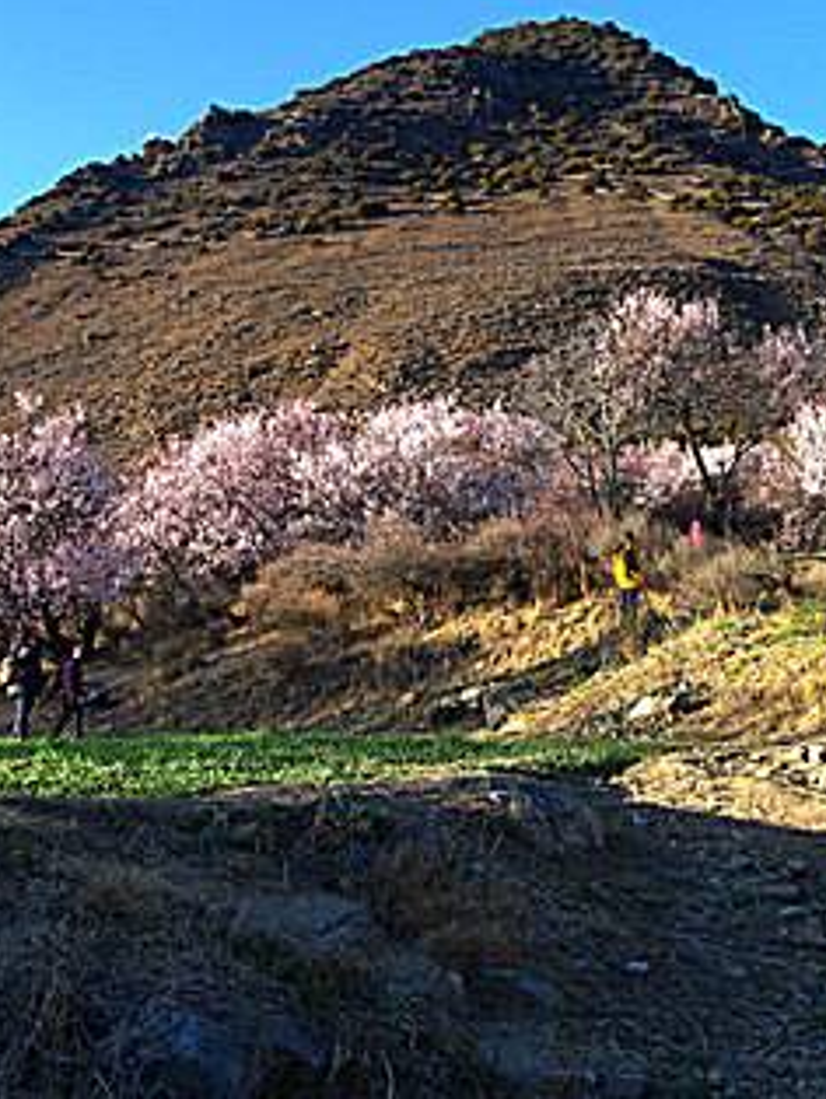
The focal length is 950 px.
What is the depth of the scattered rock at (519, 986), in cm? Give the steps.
Endpoints: (484, 971), (563, 1005)
True size ~ 35.7 cm
Apparent size = sqrt((563 - 484)**2 + (1005 - 971)**2) = 86 px
Depth = focal length * true size / apparent size = 950 * 35.7 / 86 = 394.4 cm
